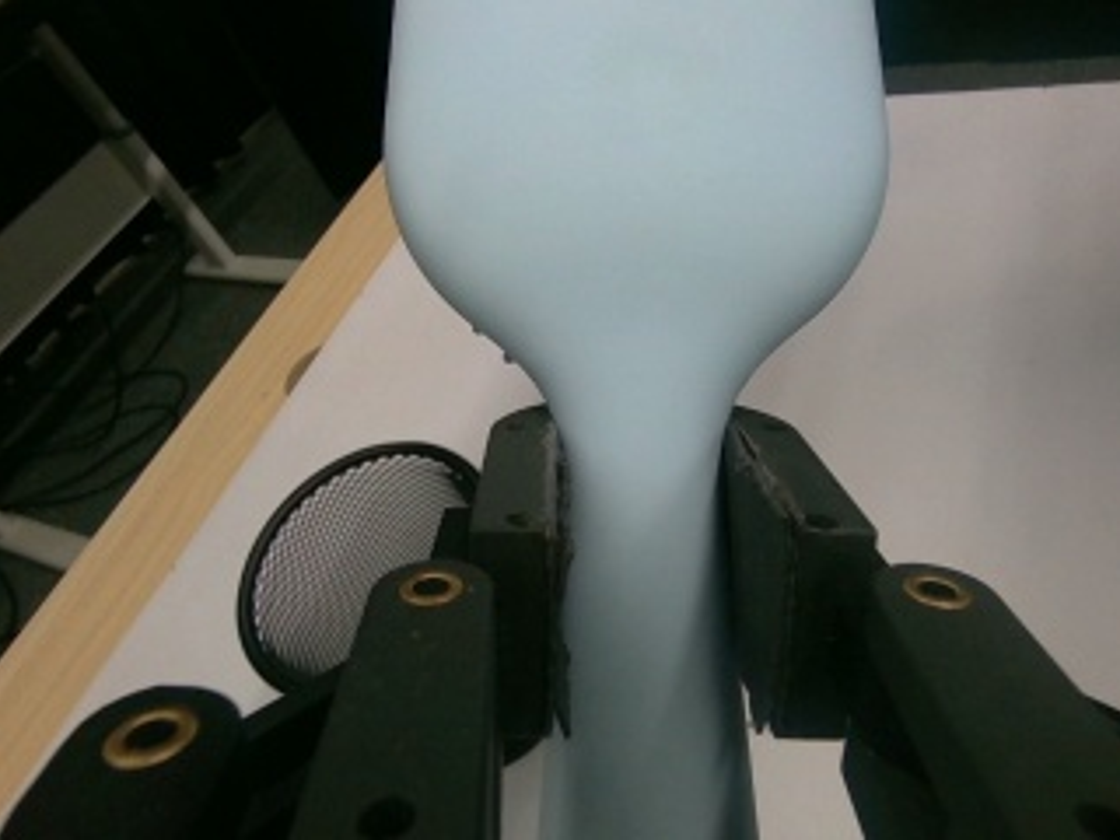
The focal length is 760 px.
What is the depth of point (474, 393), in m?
0.411
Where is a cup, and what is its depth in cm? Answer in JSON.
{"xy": [355, 540], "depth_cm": 27.8}
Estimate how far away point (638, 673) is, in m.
0.091
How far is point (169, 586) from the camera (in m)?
0.388
